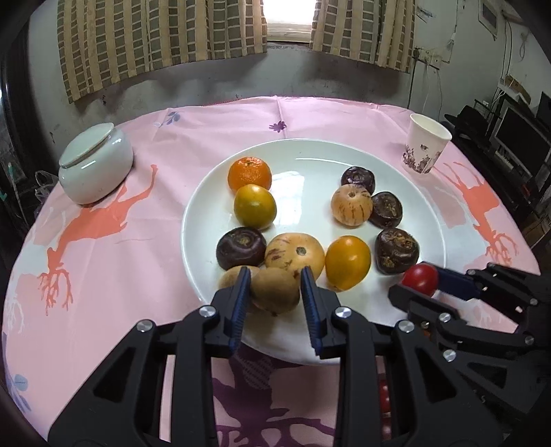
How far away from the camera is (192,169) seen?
26.0 centimetres

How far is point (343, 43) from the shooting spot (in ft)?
1.808

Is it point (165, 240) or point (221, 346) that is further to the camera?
point (165, 240)

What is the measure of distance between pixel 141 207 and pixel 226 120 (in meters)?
0.223

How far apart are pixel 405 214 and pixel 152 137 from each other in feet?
1.378

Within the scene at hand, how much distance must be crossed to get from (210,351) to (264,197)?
0.136 m

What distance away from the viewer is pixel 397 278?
0.166 m

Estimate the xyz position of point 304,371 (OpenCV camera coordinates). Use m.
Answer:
(0.021, 0.112, 0.124)

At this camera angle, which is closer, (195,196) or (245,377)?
(245,377)

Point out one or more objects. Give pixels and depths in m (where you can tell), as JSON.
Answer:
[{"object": "white plate", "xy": [427, 206], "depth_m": 0.190}, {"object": "small brown fruit", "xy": [274, 291], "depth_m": 0.100}, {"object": "lidded ceramic jar", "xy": [95, 169]}]

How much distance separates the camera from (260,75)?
0.724 meters

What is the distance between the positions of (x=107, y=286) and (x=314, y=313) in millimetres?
200

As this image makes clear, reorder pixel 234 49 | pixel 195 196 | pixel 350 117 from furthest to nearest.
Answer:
pixel 234 49
pixel 350 117
pixel 195 196

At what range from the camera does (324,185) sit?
24.2 centimetres

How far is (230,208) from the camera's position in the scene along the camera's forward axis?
0.214m

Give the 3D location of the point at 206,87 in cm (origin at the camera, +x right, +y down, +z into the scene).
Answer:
(-28.3, -54.0, 72.4)

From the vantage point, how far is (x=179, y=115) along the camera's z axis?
14.52 inches

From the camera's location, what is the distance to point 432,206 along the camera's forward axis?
9.09 inches
